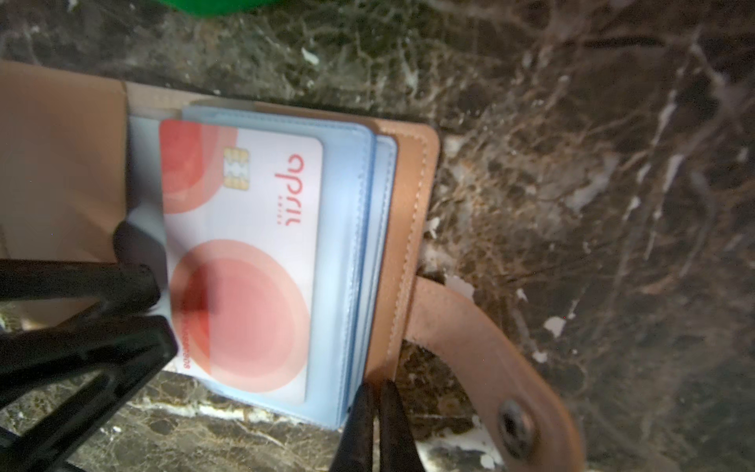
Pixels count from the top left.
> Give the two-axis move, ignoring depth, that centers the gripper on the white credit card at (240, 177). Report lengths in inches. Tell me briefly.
1.5 inches to the left and 2.7 inches up.
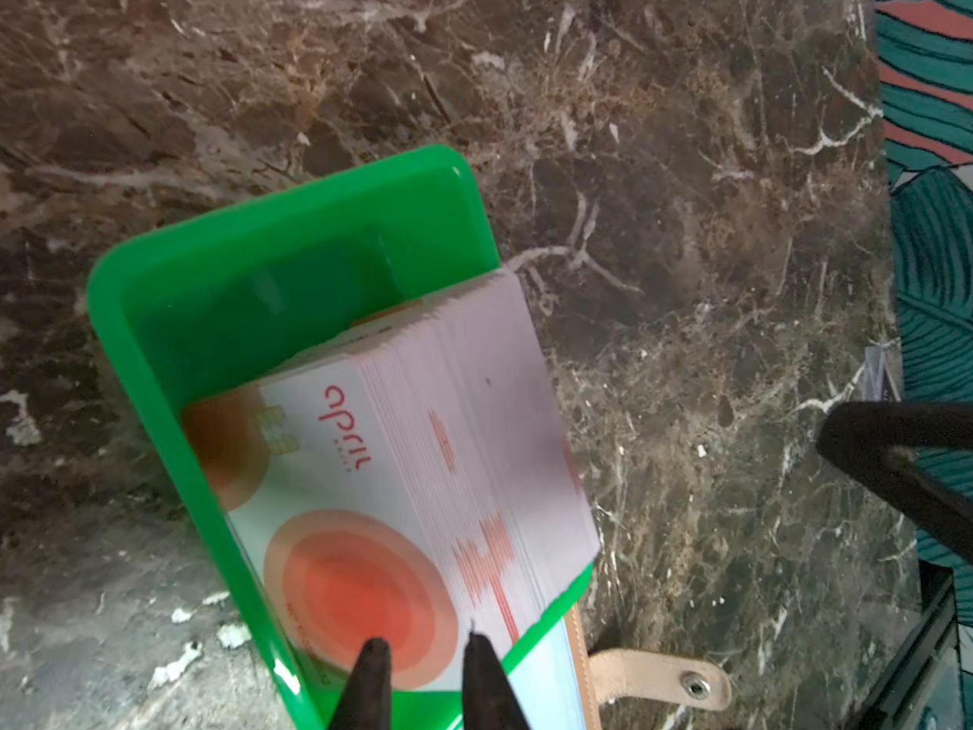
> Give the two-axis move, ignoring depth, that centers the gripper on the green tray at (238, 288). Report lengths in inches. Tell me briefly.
2.0 inches to the left and 1.6 inches up.
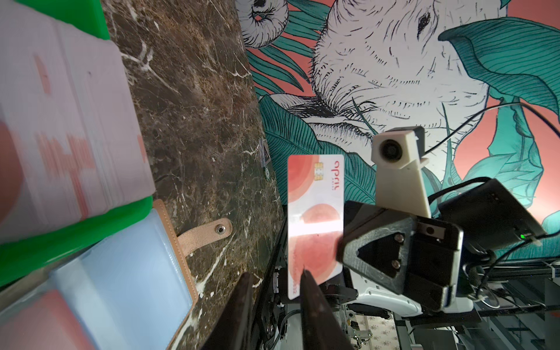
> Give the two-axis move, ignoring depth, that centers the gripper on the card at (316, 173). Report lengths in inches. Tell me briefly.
1.0 inches to the right and 1.3 inches up.
